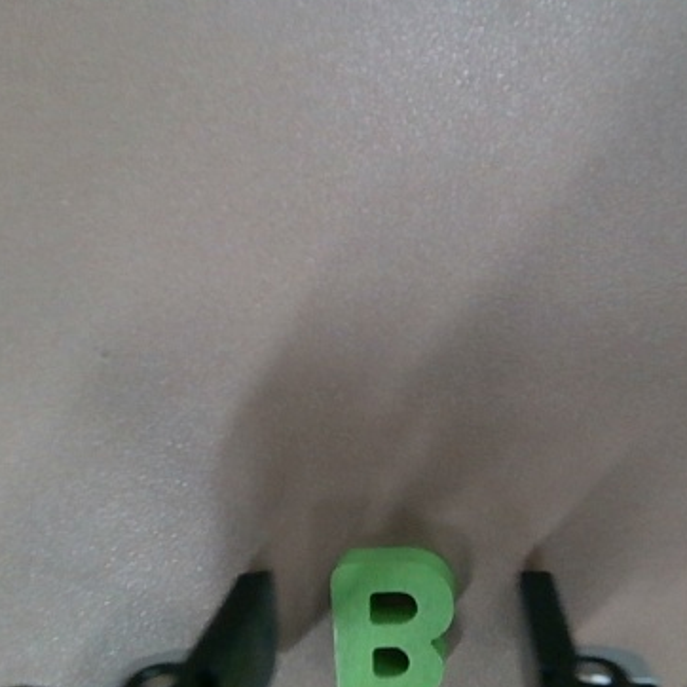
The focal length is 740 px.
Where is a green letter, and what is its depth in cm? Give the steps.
Location: (393, 593)
Opposite edges: (334, 626), (448, 626)
Apparent size = 448 − 334 = 114 px
True size ≈ 2.3 cm
Depth = focal length × true size / apparent size = 740 × 2.3 / 114 = 14.9 cm
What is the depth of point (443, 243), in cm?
14.6
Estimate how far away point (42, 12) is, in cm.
14.1
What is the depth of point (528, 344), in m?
0.149
